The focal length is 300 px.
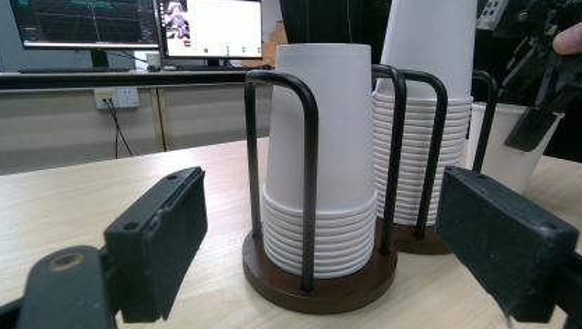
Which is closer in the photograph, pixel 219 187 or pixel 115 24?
pixel 219 187

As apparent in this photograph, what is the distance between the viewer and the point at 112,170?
15.49 inches

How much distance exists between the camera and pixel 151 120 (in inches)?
57.81

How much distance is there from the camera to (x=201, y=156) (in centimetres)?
45.3

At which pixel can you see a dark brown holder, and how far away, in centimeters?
(320, 286), 17.7 centimeters

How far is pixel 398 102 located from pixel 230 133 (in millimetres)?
1570

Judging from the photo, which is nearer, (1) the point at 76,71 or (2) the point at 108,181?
(2) the point at 108,181

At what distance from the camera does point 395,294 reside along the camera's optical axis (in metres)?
0.186

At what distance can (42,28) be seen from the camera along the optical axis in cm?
143.3

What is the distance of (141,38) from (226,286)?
180.6cm

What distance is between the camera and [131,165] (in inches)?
16.31

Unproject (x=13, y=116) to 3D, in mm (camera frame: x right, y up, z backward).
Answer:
(-1107, 192, -1203)

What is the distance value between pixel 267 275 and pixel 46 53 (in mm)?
2016

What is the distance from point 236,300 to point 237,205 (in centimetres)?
13.0

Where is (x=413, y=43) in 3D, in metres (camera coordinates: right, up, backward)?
(0.085, 0.083, -0.208)

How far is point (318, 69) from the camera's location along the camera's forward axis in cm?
15.2

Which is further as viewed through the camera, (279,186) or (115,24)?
(115,24)

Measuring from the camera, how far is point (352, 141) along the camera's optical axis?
0.165m
